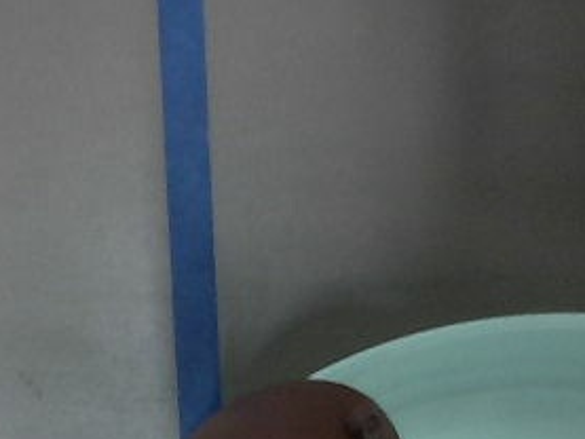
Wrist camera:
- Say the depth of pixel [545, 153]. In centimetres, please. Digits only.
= 21.6
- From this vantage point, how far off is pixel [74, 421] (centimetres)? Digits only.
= 22.2
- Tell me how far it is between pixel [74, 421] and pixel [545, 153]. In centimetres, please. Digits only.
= 12.0
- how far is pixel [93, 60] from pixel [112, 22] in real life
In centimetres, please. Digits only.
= 0.9
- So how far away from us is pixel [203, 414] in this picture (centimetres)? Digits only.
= 22.1
